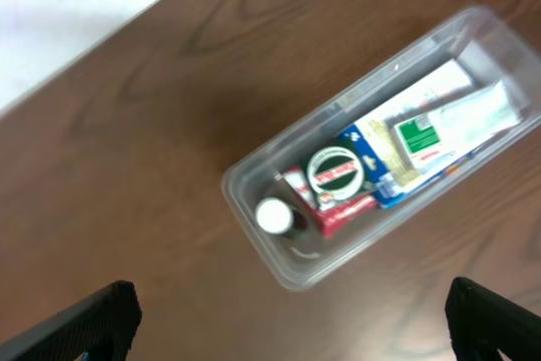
Prompt: For this image, determine the depth of the container.
Response: around 357 millimeters

Prompt: Give me a length estimate for the container.
Response: around 327 millimeters

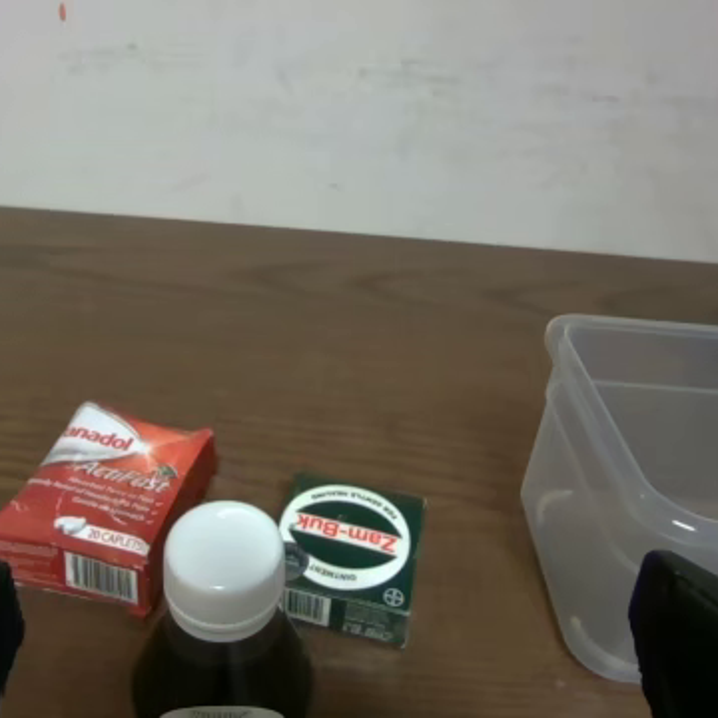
Prompt: For this image, determine the depth of the red box at x=76, y=535.
Response: around 253 millimeters

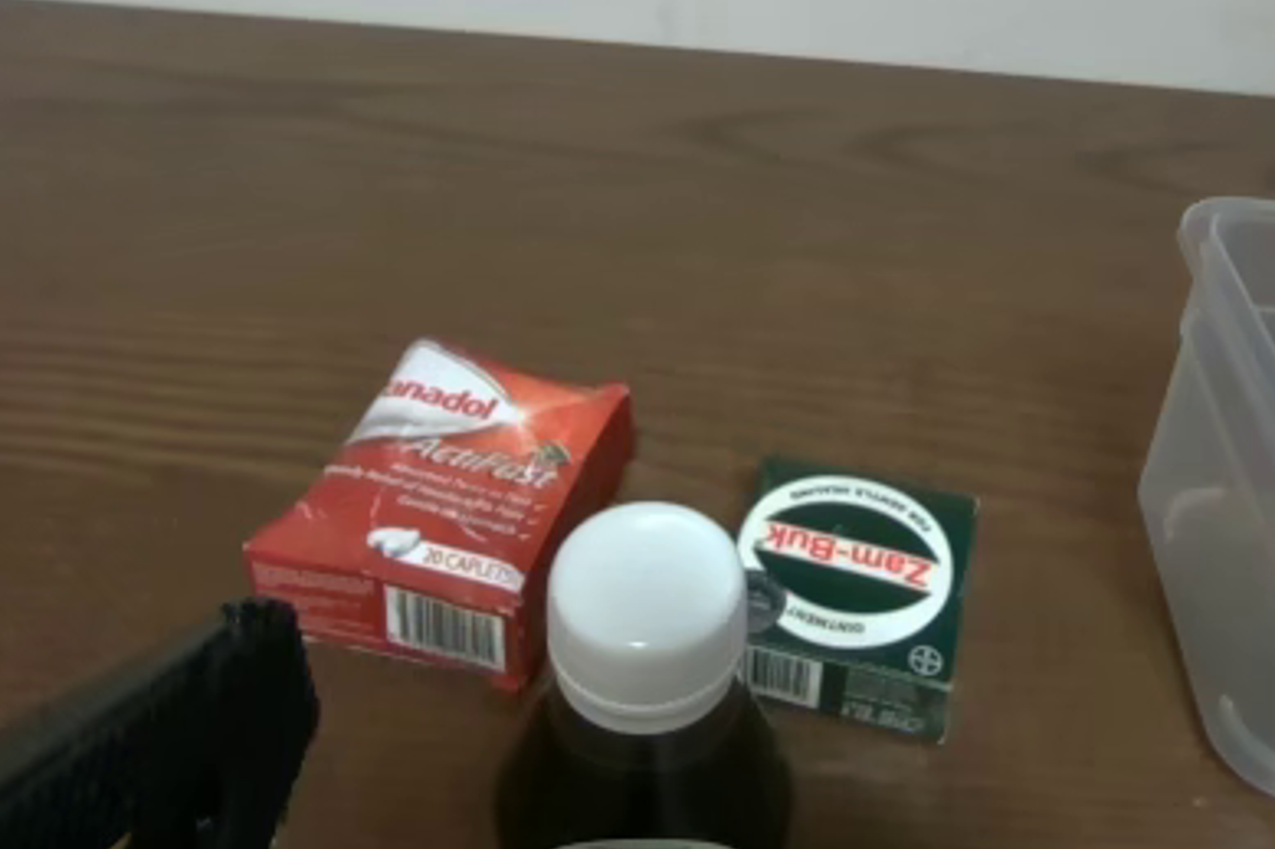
Prompt: For this image, determine the depth of the green Zam-Buk box.
Response: around 279 millimeters

